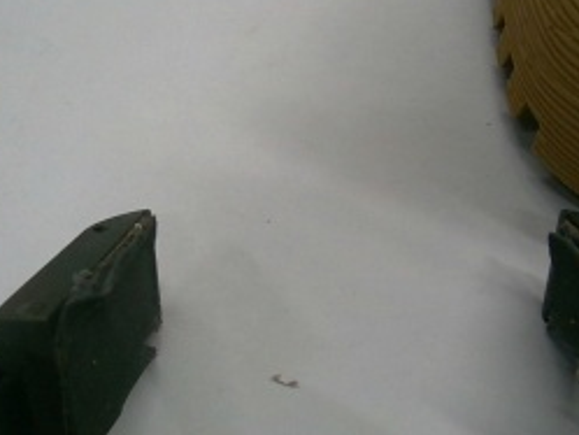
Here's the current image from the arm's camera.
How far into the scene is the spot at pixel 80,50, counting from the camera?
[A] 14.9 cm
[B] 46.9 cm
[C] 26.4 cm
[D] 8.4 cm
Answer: [A] 14.9 cm
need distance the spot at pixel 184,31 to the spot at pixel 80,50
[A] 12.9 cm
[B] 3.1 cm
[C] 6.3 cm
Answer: [B] 3.1 cm
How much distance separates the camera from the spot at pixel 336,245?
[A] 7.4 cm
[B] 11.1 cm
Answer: [B] 11.1 cm
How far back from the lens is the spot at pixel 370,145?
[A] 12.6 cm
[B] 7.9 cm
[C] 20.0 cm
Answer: [A] 12.6 cm
